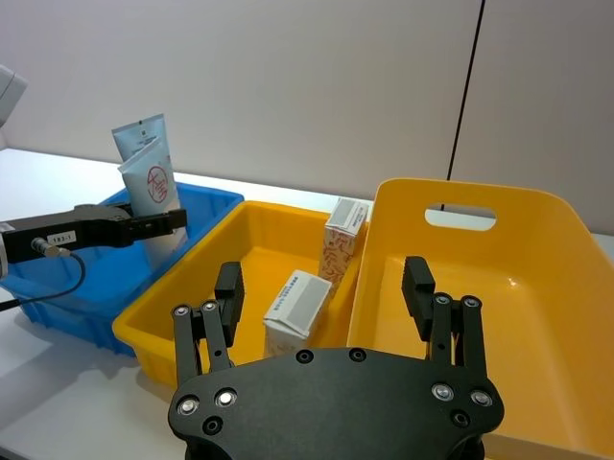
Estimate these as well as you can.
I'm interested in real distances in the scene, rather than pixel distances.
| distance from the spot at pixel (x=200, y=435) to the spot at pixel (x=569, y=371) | 36 cm |
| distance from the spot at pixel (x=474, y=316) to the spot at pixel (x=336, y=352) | 6 cm |
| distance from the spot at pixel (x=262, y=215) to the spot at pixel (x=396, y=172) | 23 cm |
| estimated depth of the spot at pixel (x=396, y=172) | 58 cm |
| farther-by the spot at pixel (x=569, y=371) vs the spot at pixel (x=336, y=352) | 21 cm |
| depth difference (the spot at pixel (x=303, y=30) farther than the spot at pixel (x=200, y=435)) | 41 cm |
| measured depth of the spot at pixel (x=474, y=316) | 15 cm |
